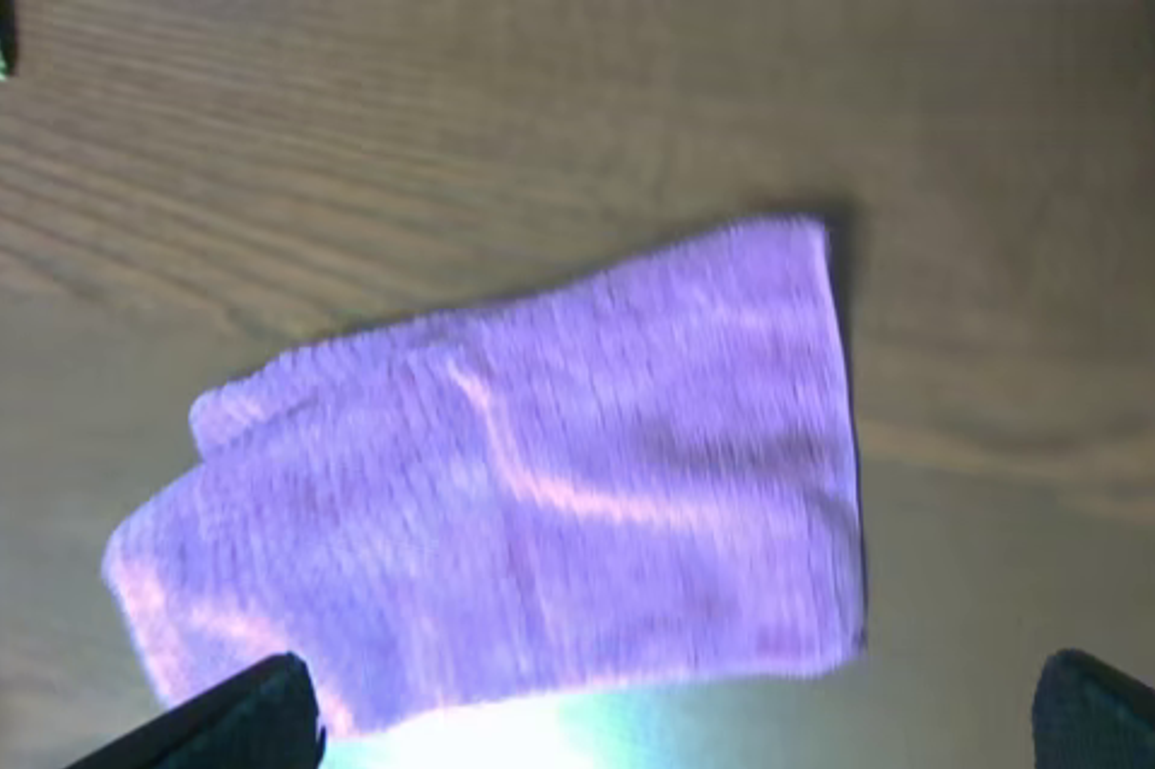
Teleop here, how wide is the purple cloth so I can set the jaws in cm? Leave out the unit.
Answer: 16.0
From the camera, how far is the purple cloth in cm? Leave out the unit.
Answer: 31.4
Please, the length of the purple cloth in cm? Leave out the unit.
Answer: 30.5
